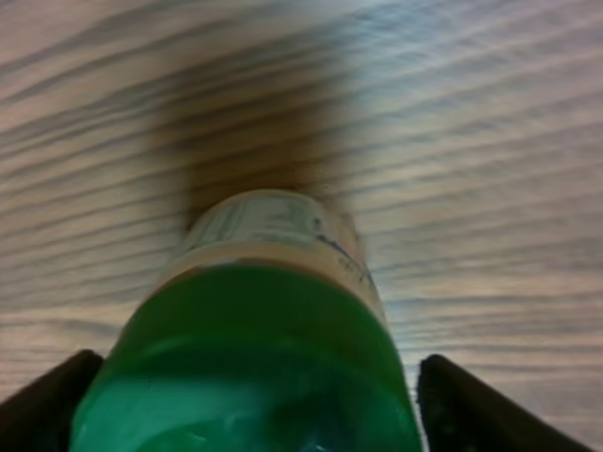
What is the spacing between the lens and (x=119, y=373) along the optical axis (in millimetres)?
61

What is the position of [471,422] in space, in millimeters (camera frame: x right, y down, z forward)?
(30, 35, 75)

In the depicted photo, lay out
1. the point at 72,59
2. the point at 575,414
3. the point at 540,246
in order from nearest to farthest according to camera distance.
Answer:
the point at 72,59, the point at 540,246, the point at 575,414

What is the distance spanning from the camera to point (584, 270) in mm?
152

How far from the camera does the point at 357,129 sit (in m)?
0.134

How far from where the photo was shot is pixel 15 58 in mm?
125

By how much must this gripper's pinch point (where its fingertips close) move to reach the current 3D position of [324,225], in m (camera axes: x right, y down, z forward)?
(0.014, -0.035, 0.024)

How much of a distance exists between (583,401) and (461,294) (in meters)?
0.072

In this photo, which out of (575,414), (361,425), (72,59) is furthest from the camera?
(575,414)

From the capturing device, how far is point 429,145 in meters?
0.136

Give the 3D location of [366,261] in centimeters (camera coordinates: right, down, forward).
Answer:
(2.3, 1.3, 15.0)

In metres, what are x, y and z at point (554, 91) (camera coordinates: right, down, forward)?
(0.078, -0.042, 0.131)

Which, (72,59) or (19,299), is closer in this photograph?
(72,59)

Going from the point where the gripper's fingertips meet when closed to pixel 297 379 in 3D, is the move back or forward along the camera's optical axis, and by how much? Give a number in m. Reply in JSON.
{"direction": "back", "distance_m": 0.035}

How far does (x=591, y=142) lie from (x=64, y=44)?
171 millimetres

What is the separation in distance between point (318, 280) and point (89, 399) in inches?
1.72

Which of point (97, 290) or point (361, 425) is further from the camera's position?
point (97, 290)

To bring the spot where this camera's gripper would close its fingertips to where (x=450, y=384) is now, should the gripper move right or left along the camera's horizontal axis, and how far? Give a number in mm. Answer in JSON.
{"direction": "right", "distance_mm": 37}

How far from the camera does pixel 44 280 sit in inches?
5.99

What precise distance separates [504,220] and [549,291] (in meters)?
0.035

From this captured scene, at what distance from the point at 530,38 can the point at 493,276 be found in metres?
0.079

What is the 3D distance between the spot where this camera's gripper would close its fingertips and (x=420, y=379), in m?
0.036

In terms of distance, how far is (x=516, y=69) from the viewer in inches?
5.07

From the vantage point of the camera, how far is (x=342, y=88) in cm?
13.0

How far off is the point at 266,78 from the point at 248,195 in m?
0.038

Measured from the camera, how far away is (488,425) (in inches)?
2.77

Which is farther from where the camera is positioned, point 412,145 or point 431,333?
point 431,333
